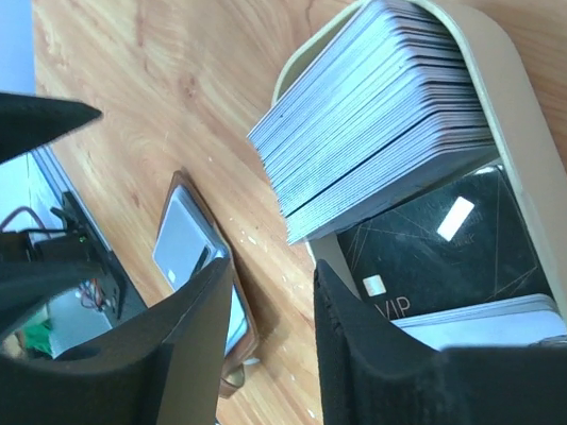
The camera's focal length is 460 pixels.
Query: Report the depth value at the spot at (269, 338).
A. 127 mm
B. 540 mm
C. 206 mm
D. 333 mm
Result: D. 333 mm
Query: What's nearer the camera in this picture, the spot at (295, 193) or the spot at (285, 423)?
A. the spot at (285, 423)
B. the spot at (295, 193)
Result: B. the spot at (295, 193)
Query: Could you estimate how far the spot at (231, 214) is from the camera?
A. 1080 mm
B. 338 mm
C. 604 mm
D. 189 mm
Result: B. 338 mm
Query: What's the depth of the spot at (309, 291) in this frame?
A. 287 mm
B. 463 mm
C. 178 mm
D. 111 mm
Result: A. 287 mm
